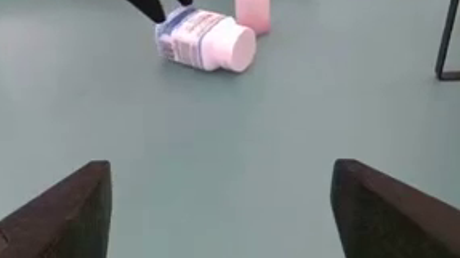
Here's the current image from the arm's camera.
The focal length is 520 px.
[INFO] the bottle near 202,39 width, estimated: 0.054 meters
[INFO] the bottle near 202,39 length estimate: 0.093 meters
